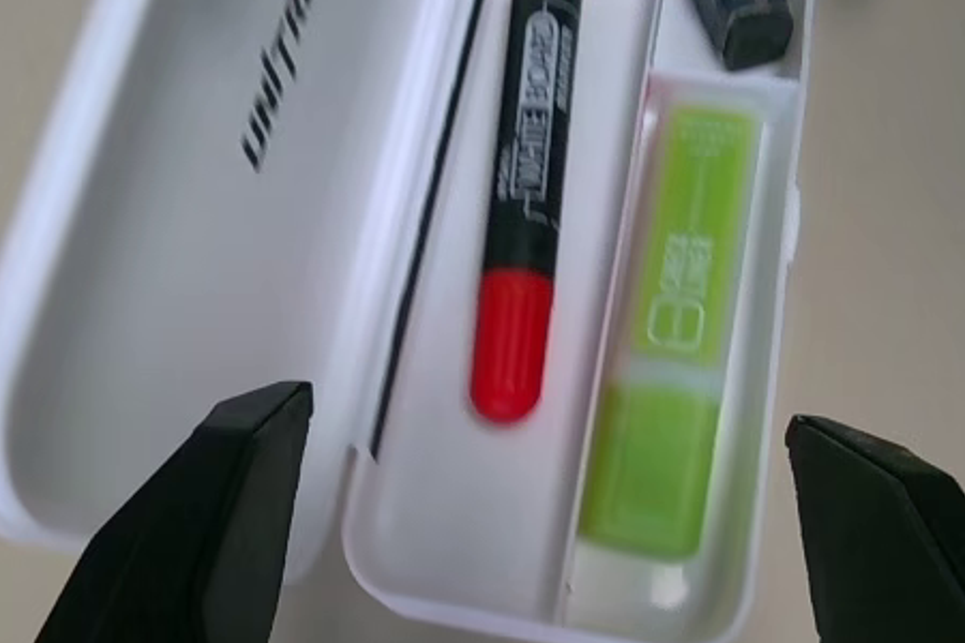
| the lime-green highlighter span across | 2.4 centimetres |
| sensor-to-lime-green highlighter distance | 17.8 centimetres |
